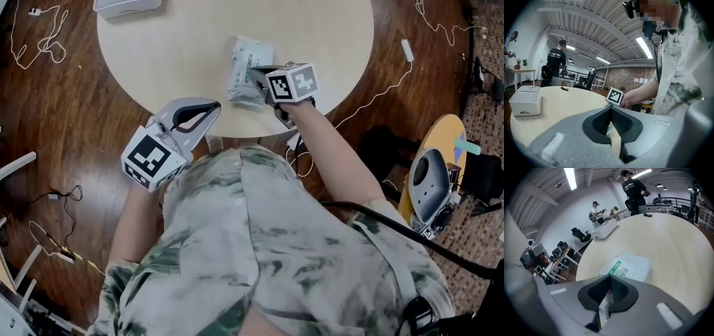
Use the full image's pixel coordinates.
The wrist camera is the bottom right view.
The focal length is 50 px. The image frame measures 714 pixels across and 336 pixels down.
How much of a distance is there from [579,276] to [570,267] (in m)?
2.448

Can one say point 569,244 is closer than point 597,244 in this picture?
No

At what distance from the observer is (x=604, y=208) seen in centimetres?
208.3

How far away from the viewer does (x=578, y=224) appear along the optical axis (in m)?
1.993

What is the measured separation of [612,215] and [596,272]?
6.776ft

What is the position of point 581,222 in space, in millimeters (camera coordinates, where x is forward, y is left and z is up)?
(2024, 1374, 1321)

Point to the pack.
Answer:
(631, 266)

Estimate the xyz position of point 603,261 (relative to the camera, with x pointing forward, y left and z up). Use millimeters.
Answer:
(244, 35, -57)

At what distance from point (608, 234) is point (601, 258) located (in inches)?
9.77

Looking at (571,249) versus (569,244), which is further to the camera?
(569,244)

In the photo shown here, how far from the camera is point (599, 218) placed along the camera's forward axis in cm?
172.1

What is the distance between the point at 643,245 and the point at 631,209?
97.7 cm

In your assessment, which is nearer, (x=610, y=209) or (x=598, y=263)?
(x=598, y=263)

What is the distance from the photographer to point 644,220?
0.354 m

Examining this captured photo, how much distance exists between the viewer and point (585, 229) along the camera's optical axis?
2.249 m

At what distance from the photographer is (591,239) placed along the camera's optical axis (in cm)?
262.8

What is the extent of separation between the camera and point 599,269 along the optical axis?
0.719 ft

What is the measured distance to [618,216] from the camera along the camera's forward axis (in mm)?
2635
